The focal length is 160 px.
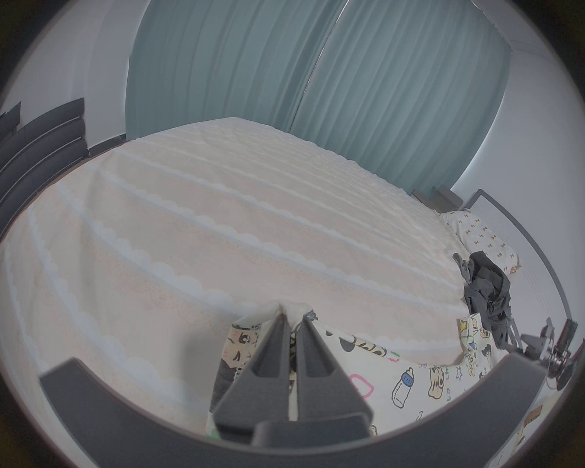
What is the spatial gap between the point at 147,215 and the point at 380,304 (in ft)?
0.993

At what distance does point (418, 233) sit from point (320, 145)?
95.5 centimetres

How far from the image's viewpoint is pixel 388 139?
3.231ft

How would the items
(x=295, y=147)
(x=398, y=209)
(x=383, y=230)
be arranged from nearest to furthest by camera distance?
(x=383, y=230)
(x=398, y=209)
(x=295, y=147)

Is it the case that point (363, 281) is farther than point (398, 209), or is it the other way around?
point (398, 209)

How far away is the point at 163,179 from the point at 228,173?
11.3cm

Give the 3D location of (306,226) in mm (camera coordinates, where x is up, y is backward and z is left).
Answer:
(12, -234, -23)

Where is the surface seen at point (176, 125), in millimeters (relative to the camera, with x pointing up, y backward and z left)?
(952, -1010, 1004)

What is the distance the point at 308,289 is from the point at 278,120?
120.3 centimetres

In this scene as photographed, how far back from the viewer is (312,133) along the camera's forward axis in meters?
1.030

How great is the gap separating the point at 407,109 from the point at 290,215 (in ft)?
4.484

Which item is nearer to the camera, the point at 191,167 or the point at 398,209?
the point at 191,167

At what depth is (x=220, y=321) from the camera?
107 mm

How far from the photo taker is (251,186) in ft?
0.861

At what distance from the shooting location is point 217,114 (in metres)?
0.970

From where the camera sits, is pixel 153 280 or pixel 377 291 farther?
pixel 377 291

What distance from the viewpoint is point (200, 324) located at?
0.326ft

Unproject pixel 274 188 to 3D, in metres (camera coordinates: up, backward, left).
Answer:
(0.085, -0.286, 0.031)

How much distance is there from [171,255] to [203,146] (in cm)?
32.8

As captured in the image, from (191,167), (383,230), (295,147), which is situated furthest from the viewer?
(295,147)

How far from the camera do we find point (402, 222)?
0.427 meters

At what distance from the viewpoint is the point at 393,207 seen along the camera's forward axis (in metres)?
0.500

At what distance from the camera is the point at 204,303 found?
11.2 centimetres
